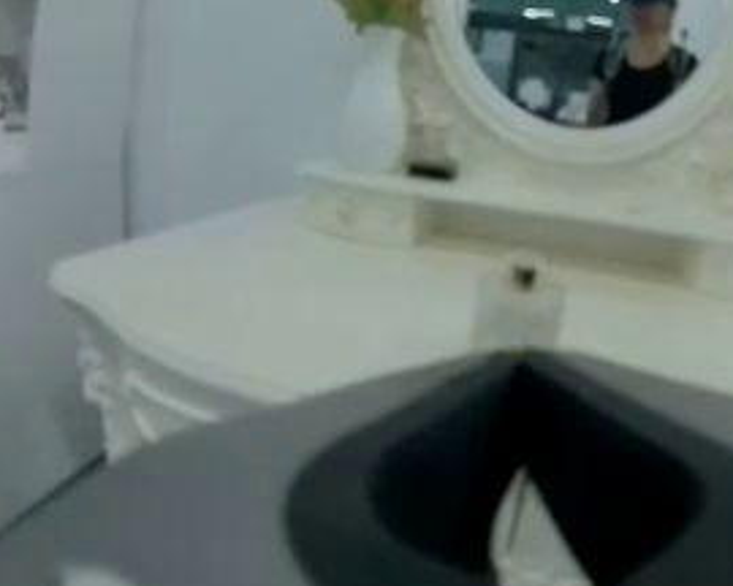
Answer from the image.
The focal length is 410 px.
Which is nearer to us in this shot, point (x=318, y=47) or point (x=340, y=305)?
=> point (x=340, y=305)
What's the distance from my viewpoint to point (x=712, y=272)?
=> approx. 39.5 cm
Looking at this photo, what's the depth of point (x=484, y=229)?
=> approx. 60.1 cm
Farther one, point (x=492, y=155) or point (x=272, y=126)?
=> point (x=272, y=126)
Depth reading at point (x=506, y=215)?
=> approx. 57.6 cm
